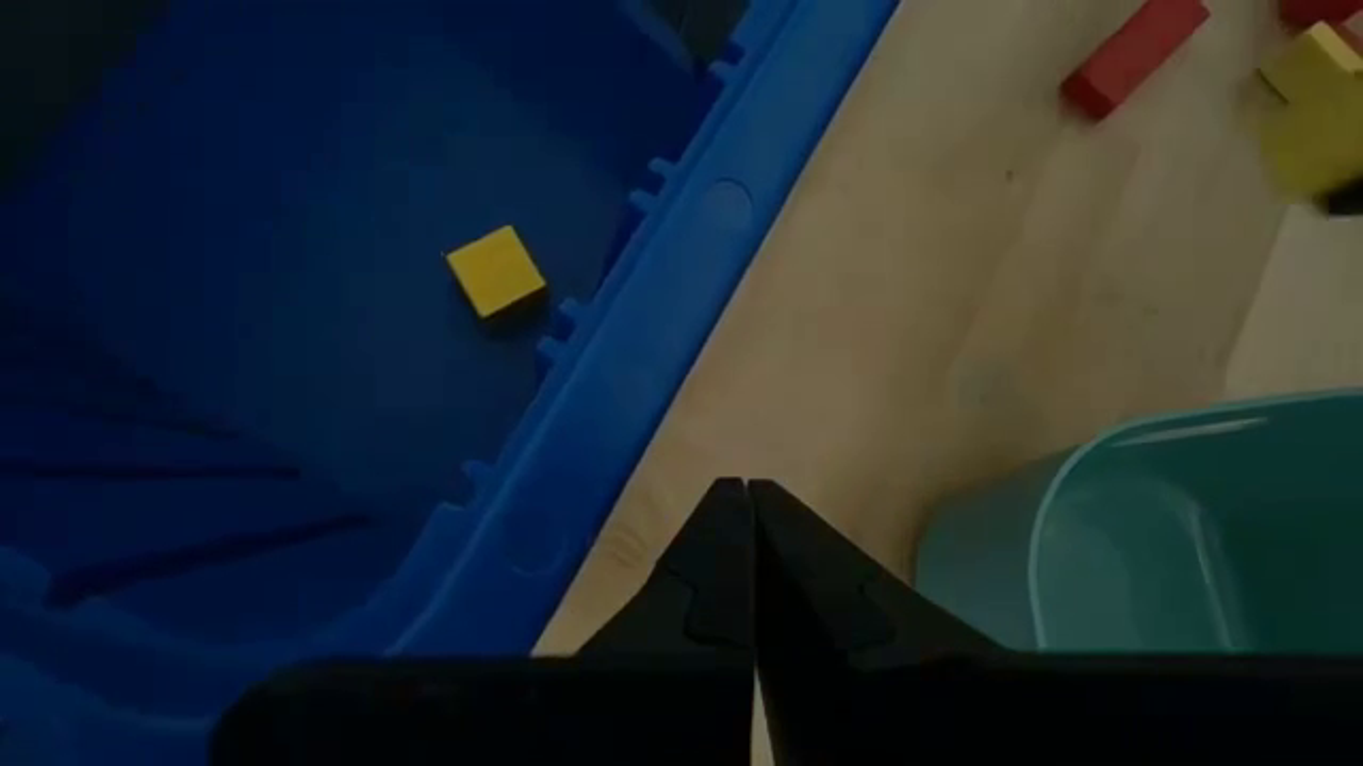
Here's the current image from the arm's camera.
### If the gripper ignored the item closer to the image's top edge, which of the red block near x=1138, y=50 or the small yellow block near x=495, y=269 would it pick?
The small yellow block.

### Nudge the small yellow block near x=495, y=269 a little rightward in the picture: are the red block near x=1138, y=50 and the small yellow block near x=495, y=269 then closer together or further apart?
Closer together.

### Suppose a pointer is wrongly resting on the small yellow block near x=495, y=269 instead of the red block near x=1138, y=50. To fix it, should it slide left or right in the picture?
Right.

